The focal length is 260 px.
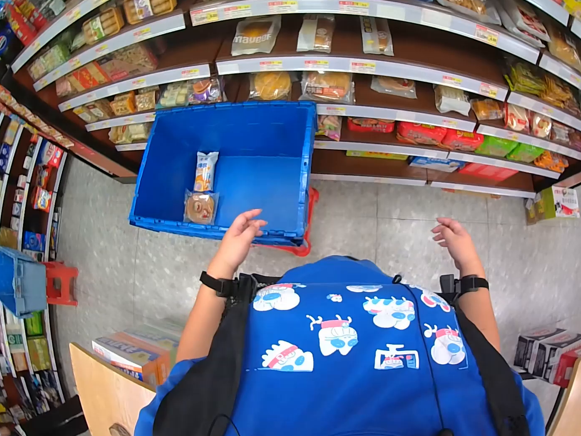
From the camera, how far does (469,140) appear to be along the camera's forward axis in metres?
0.850

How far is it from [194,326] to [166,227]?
1.267 ft

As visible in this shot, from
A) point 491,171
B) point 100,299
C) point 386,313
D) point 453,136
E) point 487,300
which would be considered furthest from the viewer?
point 100,299

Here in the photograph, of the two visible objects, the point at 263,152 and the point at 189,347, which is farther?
the point at 263,152

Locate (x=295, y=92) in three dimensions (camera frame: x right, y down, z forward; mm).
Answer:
(12, -425, 805)

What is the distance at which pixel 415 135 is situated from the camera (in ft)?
3.017

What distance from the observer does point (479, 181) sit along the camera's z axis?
1.204 meters

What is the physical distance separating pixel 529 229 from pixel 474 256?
4.626 ft

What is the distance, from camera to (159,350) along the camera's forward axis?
3.107 feet

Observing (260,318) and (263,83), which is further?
(263,83)

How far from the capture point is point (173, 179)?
101.5 cm

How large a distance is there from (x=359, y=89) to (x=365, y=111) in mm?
79

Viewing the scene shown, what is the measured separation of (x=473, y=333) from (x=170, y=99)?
106.9 cm

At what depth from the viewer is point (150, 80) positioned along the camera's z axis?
651 mm

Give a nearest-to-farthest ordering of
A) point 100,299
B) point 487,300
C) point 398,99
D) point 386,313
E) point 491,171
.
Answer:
1. point 386,313
2. point 487,300
3. point 398,99
4. point 491,171
5. point 100,299

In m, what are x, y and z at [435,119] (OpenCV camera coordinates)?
(0.498, -0.340, 0.743)

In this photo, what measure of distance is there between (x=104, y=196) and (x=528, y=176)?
303.7 centimetres

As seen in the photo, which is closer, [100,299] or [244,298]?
[244,298]

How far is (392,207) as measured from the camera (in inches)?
54.25

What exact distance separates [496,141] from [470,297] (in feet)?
2.727

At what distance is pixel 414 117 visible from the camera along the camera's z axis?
2.491 ft

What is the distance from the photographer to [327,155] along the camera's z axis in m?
1.269

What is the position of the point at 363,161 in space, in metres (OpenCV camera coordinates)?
(0.385, -0.302, 1.314)
